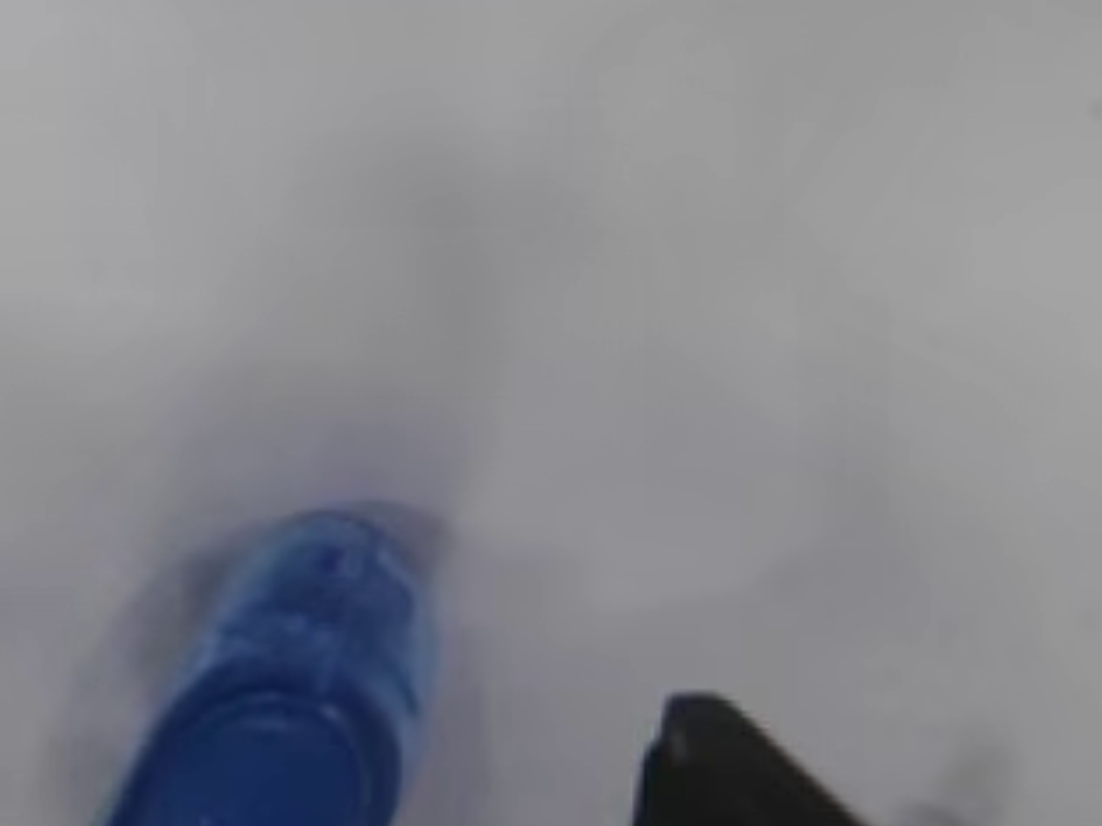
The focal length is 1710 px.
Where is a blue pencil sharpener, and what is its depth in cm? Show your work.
Position in the image: (264, 761)
Opposite edges: (167, 698), (392, 819)
Size in pixels = sqrt((392 - 167)**2 + (819 - 698)**2) = 255 px
True size ~ 1.9 cm
Distance = focal length * true size / size in pixels = 1710 * 1.9 / 255 = 12.7 cm
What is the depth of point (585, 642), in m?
0.157
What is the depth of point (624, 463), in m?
0.153
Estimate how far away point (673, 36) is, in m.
0.145
